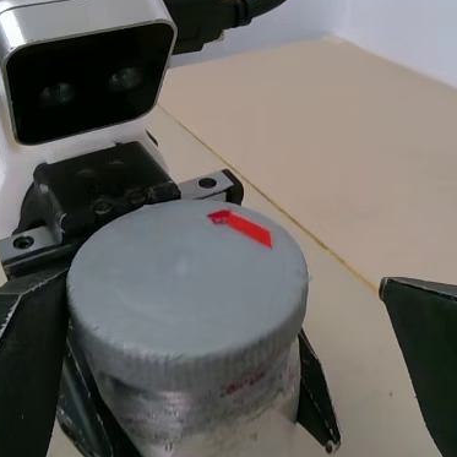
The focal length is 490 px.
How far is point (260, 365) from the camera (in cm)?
8.4
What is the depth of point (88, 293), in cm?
9.2
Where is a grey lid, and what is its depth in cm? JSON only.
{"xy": [181, 303], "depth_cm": 8.8}
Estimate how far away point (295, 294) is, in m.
0.089
